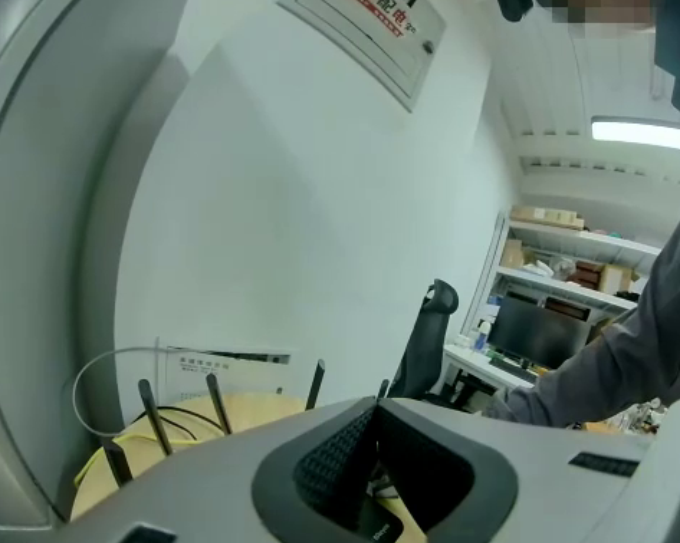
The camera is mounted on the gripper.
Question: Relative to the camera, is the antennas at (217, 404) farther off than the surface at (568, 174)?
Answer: No.

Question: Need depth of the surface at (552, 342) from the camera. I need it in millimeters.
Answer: Depth: 916 millimeters.

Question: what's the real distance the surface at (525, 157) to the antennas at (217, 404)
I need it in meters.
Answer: Roughly 2.985 meters.

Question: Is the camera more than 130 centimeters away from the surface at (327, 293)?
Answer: No.

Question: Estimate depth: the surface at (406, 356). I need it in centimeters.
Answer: It's roughly 88.9 centimeters from the lens.

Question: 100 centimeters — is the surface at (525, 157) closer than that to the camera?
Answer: No.

